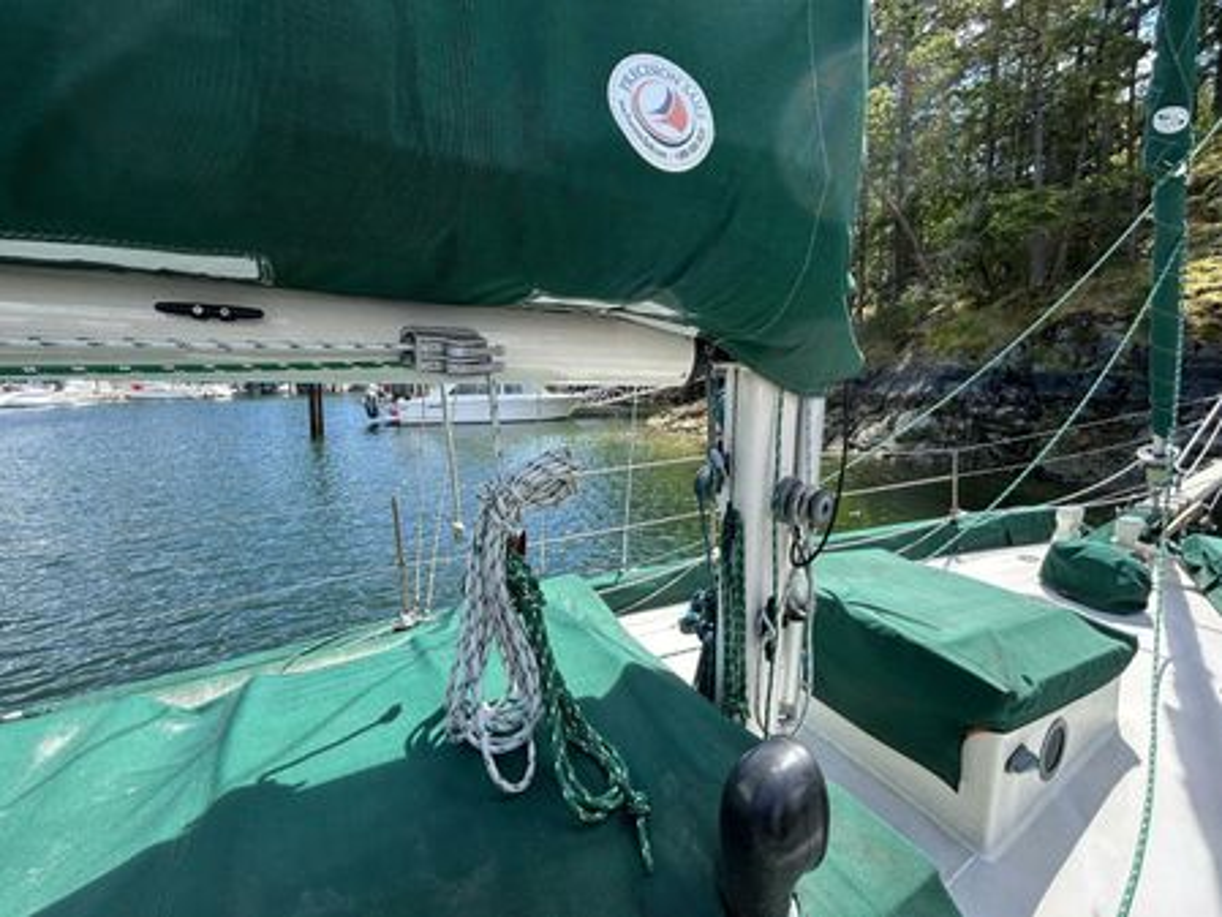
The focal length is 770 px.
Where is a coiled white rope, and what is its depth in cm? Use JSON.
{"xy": [502, 624], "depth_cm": 115.0}
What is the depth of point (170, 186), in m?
0.81
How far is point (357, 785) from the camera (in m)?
1.12
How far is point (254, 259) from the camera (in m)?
0.87
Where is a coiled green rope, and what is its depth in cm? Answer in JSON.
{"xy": [575, 725], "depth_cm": 115.8}
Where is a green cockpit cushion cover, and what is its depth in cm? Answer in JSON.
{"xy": [945, 654], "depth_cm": 157.4}
